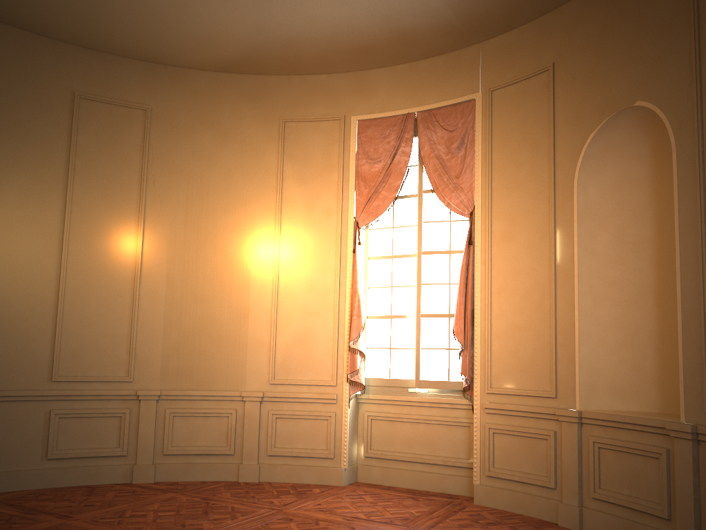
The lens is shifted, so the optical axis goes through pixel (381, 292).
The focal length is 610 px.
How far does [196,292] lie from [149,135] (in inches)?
66.7

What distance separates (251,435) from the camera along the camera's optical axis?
6134mm

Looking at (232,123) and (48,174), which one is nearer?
(48,174)

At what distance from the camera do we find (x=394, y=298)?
627 centimetres

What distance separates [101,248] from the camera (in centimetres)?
602

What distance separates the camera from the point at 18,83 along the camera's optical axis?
5.72m

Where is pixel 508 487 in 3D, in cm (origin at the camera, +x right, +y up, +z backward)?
(108, -165, -518)

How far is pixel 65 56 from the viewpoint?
5.99 meters

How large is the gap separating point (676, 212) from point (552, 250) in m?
1.14

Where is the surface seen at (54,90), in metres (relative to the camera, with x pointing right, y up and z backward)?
(-3.16, 1.96, -5.92)

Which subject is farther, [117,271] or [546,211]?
[117,271]

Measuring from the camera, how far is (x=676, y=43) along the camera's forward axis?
4.13m

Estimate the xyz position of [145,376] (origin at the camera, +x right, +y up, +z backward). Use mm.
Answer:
(-2344, -825, -6070)

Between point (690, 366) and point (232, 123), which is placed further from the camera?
point (232, 123)

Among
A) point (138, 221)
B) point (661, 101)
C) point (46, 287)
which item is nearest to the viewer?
point (661, 101)

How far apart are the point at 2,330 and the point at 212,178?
2424 mm

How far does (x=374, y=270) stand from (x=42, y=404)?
134 inches

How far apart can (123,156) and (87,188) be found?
477mm

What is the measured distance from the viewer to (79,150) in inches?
236

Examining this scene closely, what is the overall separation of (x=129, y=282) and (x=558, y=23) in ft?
15.3

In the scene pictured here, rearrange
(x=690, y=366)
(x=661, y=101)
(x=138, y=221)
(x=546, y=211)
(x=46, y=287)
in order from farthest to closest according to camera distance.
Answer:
(x=138, y=221)
(x=46, y=287)
(x=546, y=211)
(x=661, y=101)
(x=690, y=366)

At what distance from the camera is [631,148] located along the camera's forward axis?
4.85 meters

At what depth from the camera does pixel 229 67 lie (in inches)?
254
